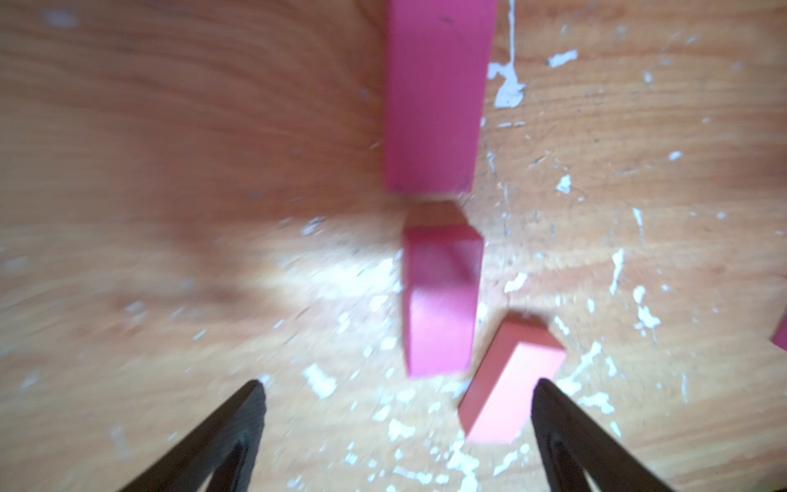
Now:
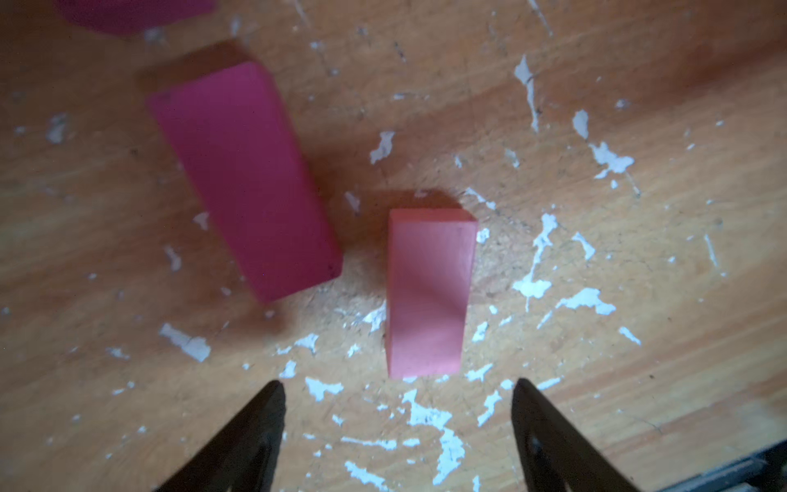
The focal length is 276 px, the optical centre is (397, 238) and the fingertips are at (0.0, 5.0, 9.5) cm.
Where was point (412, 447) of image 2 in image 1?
[440, 483]
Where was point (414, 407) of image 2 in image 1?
[455, 454]
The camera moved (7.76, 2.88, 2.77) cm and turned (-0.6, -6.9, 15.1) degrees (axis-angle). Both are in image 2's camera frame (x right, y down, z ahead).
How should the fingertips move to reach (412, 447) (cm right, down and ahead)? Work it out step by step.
Same point in image 1: (440, 483)
Lens distortion: small
Without the rotation = (440, 483) rotated by (0.6, 6.9, -15.1) degrees = (539, 463)
Disparity in x = 539 − 412 = 127 px
Pixels from centre = 539 − 397 = 142 px
Depth = (focal length × move right − pixels from centre × move ahead) ÷ disparity = (276 × 7.76 − 142 × 2.77) ÷ 127 = (2141.76 − 393.34) ÷ 127 = 1748.42 ÷ 127 = 13.8 cm
Right of the camera ≈ 0.7 cm
Down from the camera ≈ 9.9 cm
Offset = (right, down, depth) − fingertips = (0.7, 9.9, 13.8) − (0.0, 5.0, 9.5) = (0.7, 4.9, 4.3) cm
Between the fingers? no
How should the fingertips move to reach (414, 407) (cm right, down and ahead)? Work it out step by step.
Same point in image 1: (455, 454)
Lens distortion: small
Without the rotation = (455, 454) rotated by (0.6, 6.9, -15.1) degrees = (547, 431)
Disparity in x = 547 − 414 = 133 px
Pixels from centre = 547 − 397 = 150 px
Depth = (focal length × move right − pixels from centre × move ahead) ÷ disparity = (276 × 7.76 − 150 × 2.77) ÷ 133 = (2141.76 − 415.5) ÷ 133 = 1726.26 ÷ 133 = 13.0 cm
Right of the camera ≈ 0.8 cm
Down from the camera ≈ 7.5 cm
Offset = (right, down, depth) − fingertips = (0.8, 7.5, 13.0) − (0.0, 5.0, 9.5) = (0.8, 2.5, 3.5) cm
Between the fingers? no
